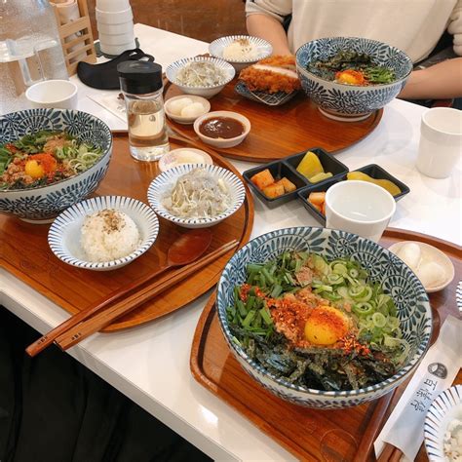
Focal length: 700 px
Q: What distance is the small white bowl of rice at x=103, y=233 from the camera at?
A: Close to 29.4 inches.
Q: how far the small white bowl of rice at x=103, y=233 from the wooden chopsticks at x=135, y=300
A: I'd say 3.3 inches.
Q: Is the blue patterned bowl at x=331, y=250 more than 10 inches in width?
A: no
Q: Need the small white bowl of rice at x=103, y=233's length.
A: around 4.8 inches
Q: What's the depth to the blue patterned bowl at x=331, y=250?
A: About 28.4 inches from the camera.
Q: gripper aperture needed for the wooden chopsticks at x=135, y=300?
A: 0.5 inches, roughly.
